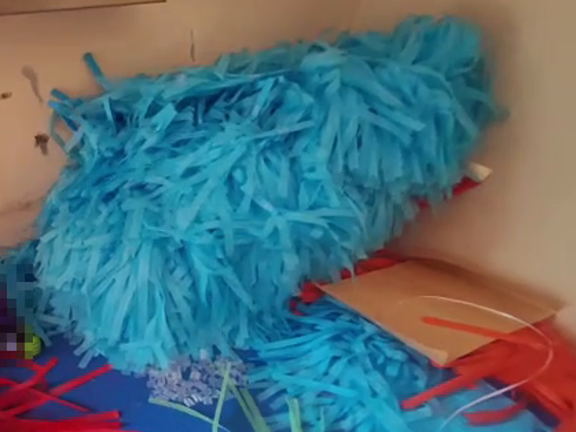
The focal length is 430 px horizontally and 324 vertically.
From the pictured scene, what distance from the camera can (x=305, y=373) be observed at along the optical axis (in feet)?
1.576

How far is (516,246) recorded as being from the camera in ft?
2.005

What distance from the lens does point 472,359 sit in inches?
20.99

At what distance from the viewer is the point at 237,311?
507 millimetres

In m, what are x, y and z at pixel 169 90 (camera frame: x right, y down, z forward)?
(-0.121, -0.167, 0.457)

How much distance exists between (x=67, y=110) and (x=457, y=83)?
1.316 ft

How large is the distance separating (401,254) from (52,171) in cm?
49.1

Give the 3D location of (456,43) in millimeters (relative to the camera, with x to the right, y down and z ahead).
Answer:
(140, -208, 529)

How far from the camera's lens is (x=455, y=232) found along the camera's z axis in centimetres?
64.0

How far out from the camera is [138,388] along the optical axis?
413mm

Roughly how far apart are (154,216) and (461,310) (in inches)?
15.38

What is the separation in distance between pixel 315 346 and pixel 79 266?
0.967 ft

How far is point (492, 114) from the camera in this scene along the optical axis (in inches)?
22.64

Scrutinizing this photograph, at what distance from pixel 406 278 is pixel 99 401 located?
445 mm

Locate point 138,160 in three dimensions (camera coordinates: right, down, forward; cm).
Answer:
(-15.7, -8.0, 45.8)

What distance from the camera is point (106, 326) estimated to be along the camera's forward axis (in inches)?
17.42

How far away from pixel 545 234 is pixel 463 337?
0.581ft

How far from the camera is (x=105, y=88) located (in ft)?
1.602
